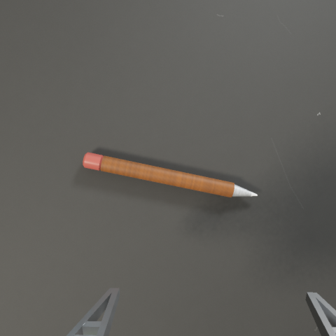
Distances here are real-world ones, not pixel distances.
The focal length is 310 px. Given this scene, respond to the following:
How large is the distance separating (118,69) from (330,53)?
0.141 metres

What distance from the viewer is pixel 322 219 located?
0.625 feet

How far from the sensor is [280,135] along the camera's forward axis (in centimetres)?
19.5

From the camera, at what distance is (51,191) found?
0.599 ft

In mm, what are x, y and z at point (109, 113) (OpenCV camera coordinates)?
(-35, -33, 190)

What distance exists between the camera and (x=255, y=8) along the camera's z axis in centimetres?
20.3

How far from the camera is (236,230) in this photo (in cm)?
18.7

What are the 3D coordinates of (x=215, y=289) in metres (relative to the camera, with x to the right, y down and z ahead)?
(0.028, 0.072, 0.182)

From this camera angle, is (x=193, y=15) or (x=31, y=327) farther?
(x=193, y=15)

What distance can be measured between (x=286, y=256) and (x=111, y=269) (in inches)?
4.13

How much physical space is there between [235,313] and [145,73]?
154 mm

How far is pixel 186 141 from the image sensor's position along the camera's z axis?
19.1 cm

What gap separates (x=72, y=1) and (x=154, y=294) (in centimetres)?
18.5

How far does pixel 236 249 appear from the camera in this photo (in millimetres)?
185

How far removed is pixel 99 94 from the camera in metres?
0.190
